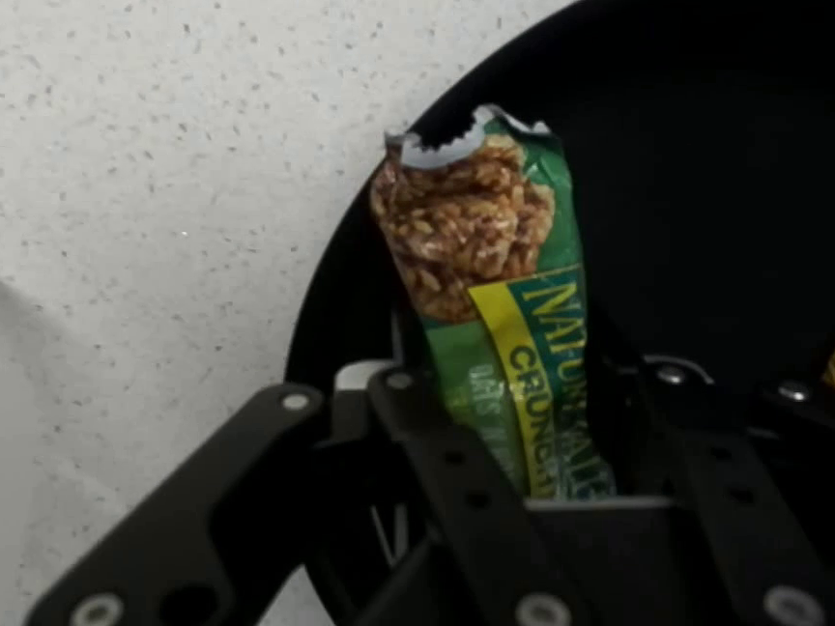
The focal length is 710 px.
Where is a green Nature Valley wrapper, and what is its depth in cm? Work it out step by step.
Location: (470, 197)
Endpoints: (427, 336), (583, 288)
Size in the image = √((583 − 427)² + (336 − 288)²) = 163 px
Actual size ≈ 3.4 cm
Depth = focal length × actual size ÷ size in the image = 710 × 3.4 ÷ 163 = 14.8 cm
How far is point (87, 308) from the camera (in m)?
0.259
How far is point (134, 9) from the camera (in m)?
0.231
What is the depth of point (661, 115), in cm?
24.1
